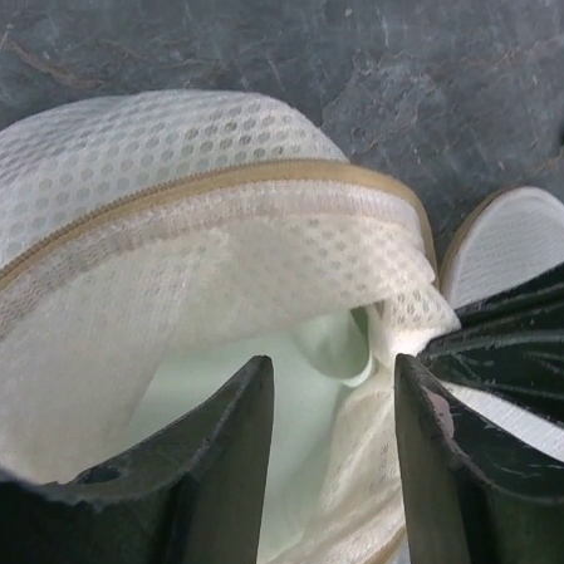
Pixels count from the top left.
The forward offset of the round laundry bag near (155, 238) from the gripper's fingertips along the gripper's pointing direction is 0.7 cm.
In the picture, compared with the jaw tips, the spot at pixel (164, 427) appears lower.
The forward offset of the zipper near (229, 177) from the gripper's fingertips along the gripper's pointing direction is 2.1 cm.
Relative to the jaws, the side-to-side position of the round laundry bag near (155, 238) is 3.9 cm to the left.
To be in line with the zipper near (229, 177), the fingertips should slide 2.3 cm to the left.
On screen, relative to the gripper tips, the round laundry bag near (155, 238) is higher.
